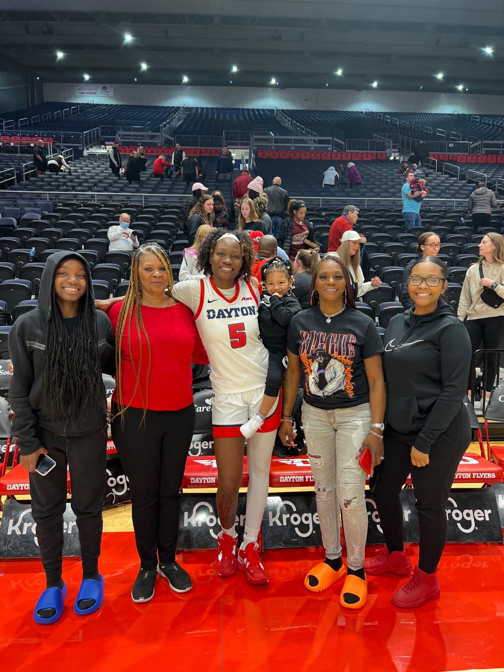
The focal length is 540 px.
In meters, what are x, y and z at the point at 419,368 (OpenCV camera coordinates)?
(0.75, 0.14, 2.39)

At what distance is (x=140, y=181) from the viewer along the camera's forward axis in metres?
14.0

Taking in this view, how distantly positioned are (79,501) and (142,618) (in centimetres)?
64

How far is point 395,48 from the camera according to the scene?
27.2 metres

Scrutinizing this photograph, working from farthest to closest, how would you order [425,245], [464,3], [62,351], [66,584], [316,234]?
[464,3] → [316,234] → [425,245] → [66,584] → [62,351]

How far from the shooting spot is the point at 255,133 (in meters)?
23.5

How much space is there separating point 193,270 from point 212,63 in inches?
1164

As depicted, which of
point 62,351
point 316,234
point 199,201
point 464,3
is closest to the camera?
point 62,351

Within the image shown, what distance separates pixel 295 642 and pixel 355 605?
0.36 m

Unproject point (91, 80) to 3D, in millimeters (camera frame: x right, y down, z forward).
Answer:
(-9736, -15449, 32500)

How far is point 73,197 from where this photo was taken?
11.9 m

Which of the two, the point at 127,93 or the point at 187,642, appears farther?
the point at 127,93

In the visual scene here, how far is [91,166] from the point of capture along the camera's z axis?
17.2m

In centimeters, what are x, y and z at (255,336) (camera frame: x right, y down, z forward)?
(2, 0, 262)

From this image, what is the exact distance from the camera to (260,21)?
24.2m

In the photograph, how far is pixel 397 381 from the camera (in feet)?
8.08

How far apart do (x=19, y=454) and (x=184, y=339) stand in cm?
87

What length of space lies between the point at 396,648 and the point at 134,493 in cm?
139

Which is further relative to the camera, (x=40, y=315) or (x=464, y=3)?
(x=464, y=3)

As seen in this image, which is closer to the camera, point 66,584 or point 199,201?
point 66,584

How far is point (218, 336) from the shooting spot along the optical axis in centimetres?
256

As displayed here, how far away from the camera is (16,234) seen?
8.53 metres

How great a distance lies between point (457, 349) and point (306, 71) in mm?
32164
